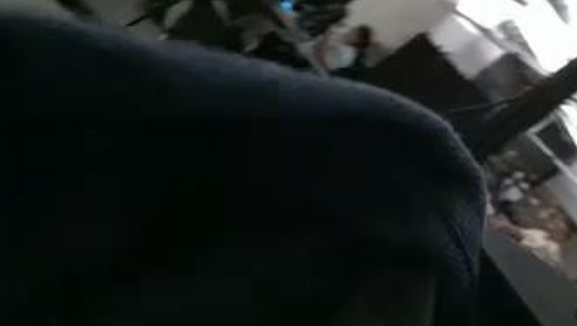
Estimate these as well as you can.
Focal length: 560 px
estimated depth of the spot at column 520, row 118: 71 centimeters.
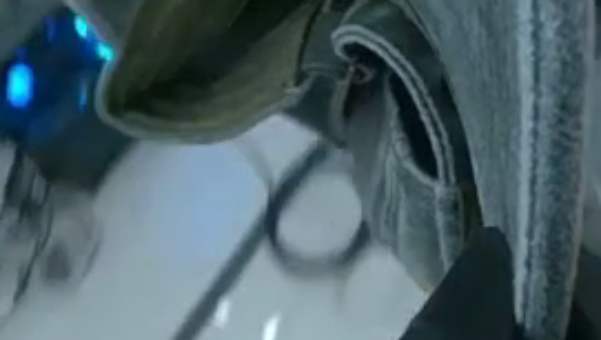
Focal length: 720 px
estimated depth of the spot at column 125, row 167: 251 centimeters.
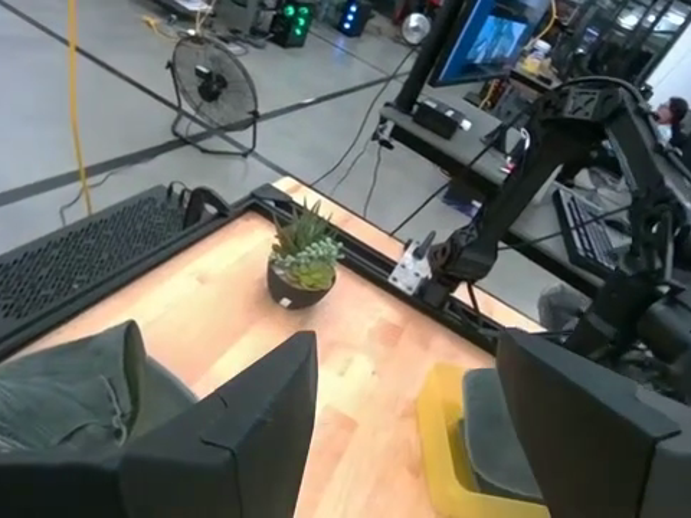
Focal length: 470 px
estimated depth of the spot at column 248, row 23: 504 centimeters.
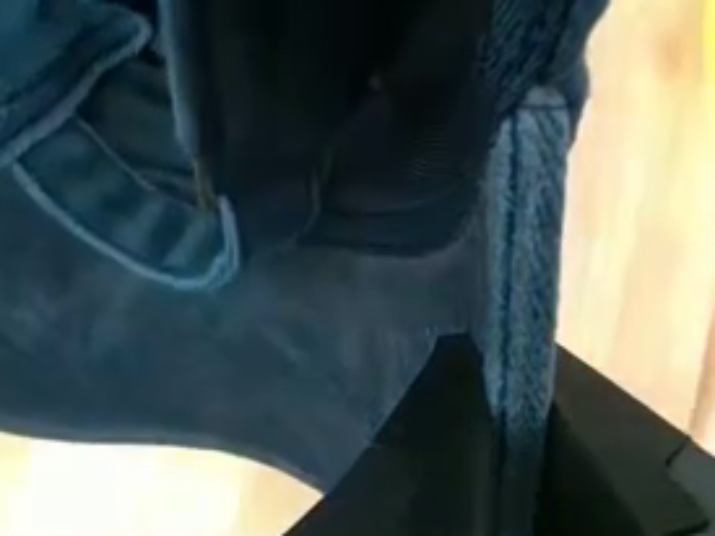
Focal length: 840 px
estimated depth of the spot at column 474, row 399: 9 centimeters.
